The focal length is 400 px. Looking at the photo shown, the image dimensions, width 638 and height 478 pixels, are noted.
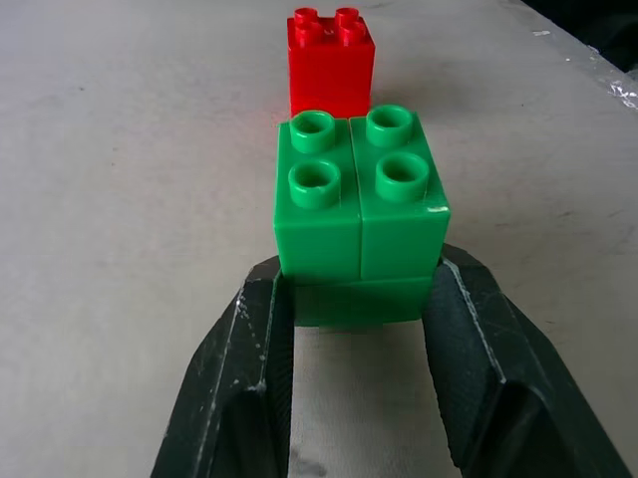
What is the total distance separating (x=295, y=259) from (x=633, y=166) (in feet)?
0.478

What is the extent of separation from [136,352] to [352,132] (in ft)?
0.251

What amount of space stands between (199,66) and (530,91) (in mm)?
171

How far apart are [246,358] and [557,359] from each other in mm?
50

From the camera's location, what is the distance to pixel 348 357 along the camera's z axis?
9.1 centimetres

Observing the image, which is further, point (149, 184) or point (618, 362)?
point (149, 184)

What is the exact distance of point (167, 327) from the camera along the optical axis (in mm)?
103

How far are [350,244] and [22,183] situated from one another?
0.454ft

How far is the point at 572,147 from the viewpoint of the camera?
15.8 cm

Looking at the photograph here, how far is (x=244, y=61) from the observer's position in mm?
217

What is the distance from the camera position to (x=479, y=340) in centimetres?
6.4

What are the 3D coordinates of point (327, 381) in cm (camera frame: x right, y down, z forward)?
(0.2, 3.2, 9.0)

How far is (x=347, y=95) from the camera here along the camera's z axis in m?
0.147

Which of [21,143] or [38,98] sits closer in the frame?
[21,143]

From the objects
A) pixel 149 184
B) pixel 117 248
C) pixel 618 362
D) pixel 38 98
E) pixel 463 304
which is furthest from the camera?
pixel 38 98

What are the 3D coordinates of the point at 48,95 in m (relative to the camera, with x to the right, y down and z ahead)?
(-0.135, -0.073, 0.193)

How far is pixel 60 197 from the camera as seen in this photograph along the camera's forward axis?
141 millimetres

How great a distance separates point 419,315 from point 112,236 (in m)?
0.100

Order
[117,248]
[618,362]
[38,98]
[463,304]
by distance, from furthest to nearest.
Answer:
1. [38,98]
2. [117,248]
3. [618,362]
4. [463,304]

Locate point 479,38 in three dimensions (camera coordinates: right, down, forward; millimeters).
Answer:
(97, -122, 234)

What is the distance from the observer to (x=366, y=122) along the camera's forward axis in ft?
0.305

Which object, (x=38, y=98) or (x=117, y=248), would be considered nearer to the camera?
(x=117, y=248)

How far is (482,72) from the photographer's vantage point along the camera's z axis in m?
0.204
